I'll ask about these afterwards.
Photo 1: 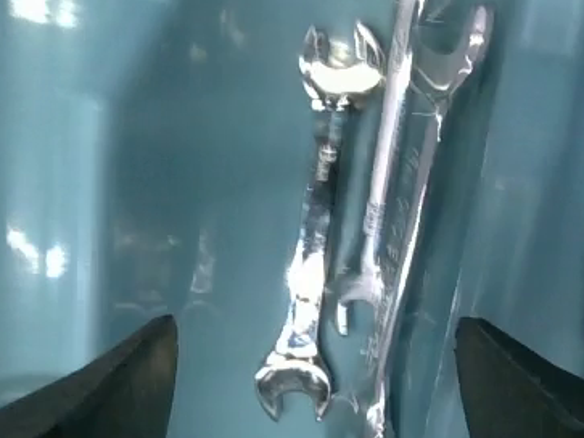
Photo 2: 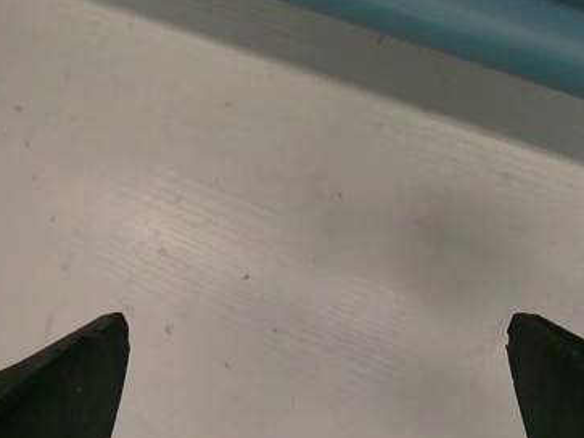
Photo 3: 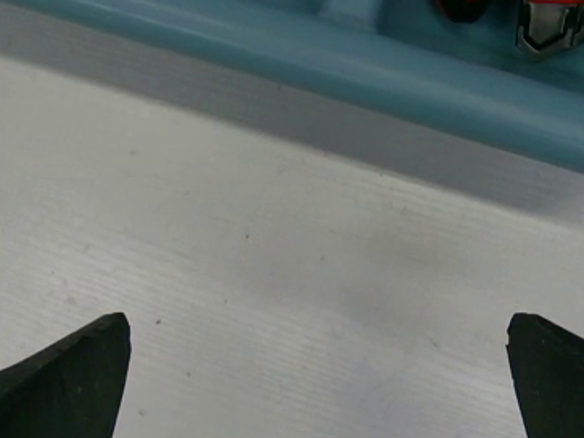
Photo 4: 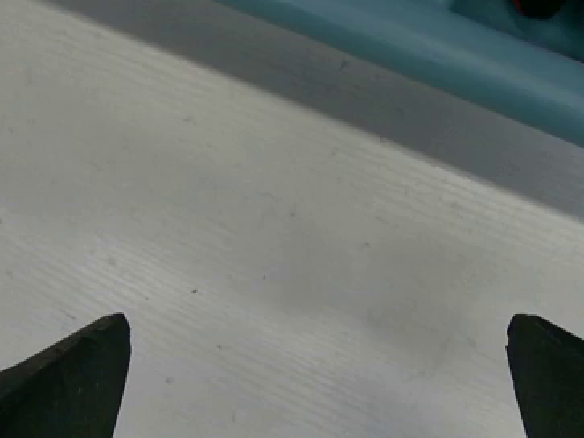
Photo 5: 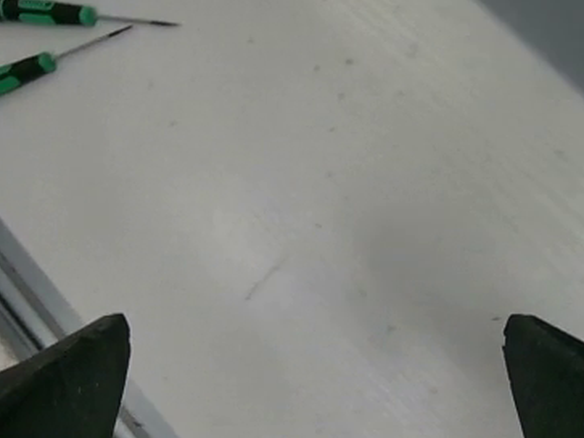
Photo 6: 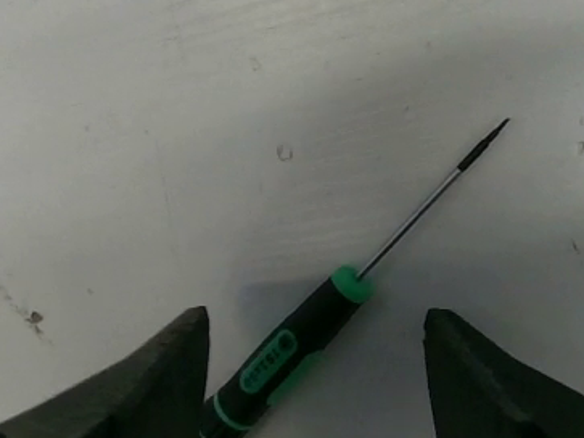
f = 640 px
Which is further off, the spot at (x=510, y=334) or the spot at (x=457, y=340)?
the spot at (x=510, y=334)
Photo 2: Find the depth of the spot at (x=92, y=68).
28.8 cm
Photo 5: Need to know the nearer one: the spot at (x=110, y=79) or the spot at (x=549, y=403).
the spot at (x=549, y=403)
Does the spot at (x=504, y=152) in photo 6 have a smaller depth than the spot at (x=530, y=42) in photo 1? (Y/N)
Y
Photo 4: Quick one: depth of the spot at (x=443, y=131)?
26.2 cm
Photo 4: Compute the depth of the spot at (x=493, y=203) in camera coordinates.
25.9 cm
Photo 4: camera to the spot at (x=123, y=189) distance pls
28.5 cm
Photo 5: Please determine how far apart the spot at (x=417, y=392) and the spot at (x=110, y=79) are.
21.7 cm
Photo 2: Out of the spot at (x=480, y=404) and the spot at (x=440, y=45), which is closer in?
the spot at (x=440, y=45)
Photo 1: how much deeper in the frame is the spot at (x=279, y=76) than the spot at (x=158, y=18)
3.4 cm
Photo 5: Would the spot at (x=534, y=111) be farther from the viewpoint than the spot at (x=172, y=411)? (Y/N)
N
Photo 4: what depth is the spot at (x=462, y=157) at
26.1 cm
